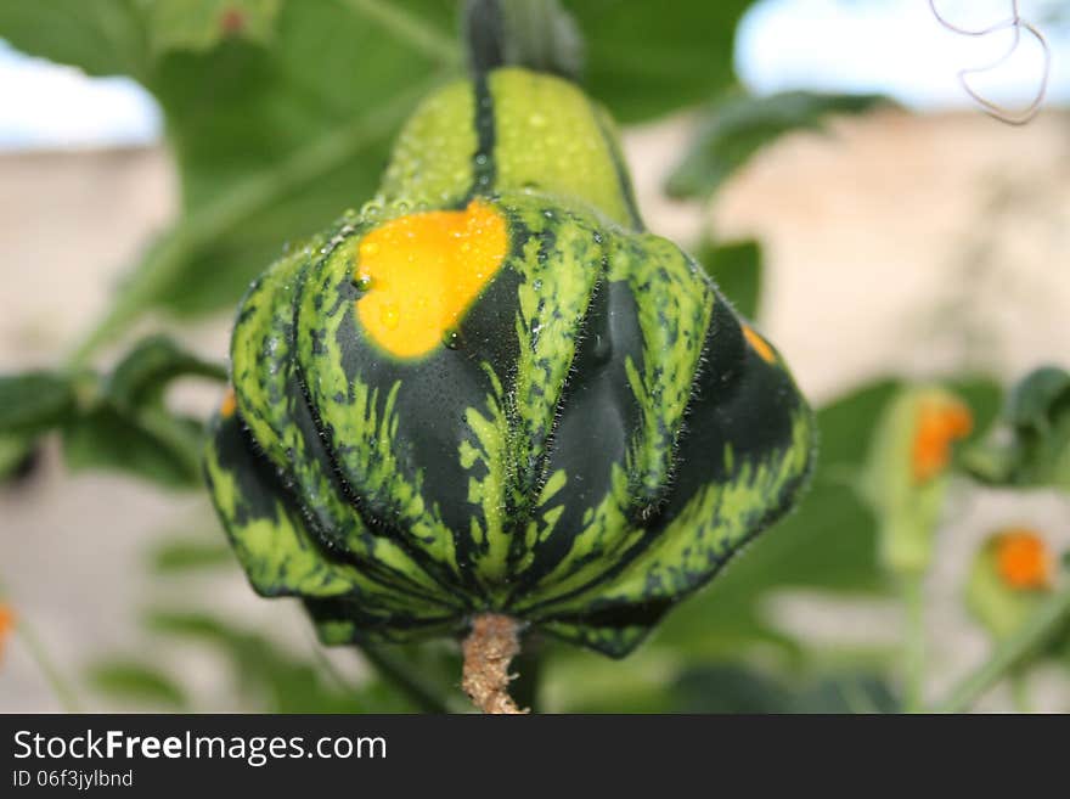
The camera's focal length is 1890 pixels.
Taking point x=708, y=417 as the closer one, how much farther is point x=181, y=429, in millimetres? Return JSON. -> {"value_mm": 84}
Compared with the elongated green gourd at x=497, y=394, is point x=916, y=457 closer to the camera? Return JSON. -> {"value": false}
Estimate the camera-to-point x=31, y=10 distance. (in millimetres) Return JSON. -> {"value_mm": 362}
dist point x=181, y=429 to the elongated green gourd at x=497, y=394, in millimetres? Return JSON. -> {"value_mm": 118}
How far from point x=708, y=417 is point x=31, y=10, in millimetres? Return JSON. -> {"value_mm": 174}
